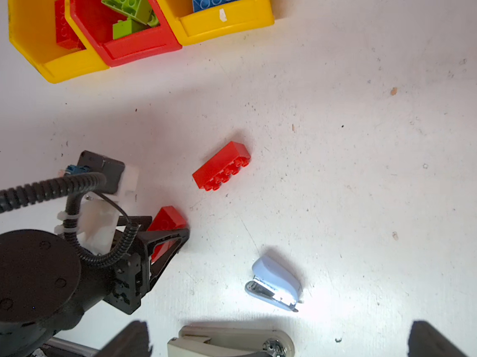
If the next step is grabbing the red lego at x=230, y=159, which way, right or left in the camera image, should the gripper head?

Left.

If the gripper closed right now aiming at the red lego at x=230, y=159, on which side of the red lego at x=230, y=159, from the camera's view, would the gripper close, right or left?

Right.

